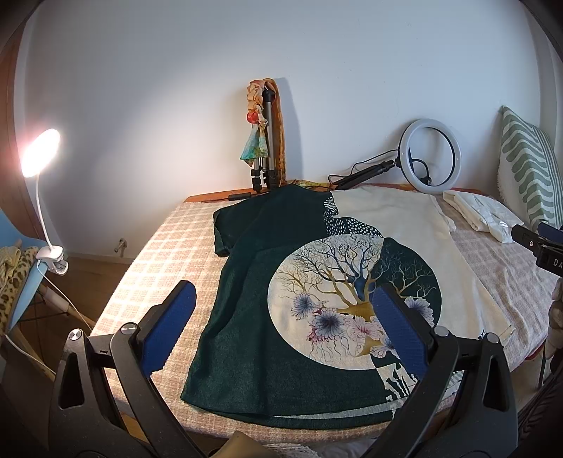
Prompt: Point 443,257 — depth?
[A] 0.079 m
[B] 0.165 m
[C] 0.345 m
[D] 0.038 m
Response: [C]

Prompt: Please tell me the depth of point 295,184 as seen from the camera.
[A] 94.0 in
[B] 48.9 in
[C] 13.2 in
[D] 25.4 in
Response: [D]

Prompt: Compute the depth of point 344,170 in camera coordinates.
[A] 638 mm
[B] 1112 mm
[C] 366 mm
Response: [A]

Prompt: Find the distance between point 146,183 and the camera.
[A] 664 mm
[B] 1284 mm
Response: [A]

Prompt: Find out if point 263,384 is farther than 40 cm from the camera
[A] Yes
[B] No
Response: [B]

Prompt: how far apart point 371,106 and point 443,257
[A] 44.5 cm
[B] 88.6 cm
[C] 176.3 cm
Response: [A]

